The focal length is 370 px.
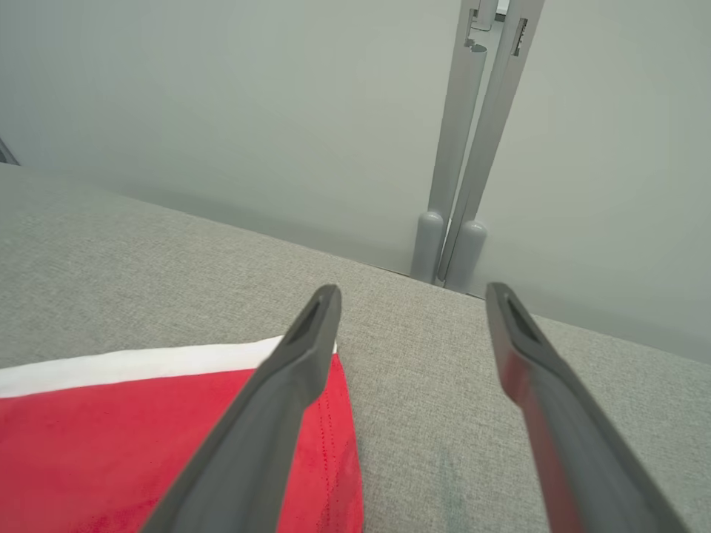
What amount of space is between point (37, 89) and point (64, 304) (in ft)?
2.183

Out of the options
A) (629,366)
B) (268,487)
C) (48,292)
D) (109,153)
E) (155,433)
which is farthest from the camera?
(109,153)

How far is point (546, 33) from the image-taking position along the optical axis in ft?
1.142

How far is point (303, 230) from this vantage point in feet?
2.266

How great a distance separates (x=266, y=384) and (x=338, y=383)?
0.157 meters

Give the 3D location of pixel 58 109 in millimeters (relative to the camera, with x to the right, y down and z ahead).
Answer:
(-545, -290, 715)

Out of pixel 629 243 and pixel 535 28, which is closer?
pixel 535 28

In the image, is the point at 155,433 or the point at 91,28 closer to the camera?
the point at 155,433

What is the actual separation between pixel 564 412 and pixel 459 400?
0.177m

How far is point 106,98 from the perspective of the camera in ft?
2.126

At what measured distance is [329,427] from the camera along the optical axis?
20.4 centimetres

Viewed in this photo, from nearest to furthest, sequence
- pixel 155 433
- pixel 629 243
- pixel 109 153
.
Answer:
1. pixel 155 433
2. pixel 629 243
3. pixel 109 153

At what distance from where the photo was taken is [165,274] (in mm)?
302

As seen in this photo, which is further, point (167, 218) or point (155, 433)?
point (167, 218)

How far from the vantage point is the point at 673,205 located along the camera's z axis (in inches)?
15.87

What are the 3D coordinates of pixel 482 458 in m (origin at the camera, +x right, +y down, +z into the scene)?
(0.073, 0.111, 0.204)

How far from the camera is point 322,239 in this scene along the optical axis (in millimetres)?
687

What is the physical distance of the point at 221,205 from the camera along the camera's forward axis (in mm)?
730

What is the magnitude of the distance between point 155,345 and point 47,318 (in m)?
0.083

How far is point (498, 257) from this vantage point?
0.569 metres

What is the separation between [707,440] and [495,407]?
0.474ft

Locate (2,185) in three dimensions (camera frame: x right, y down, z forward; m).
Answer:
(-0.348, -0.080, 0.387)

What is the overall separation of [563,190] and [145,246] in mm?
471
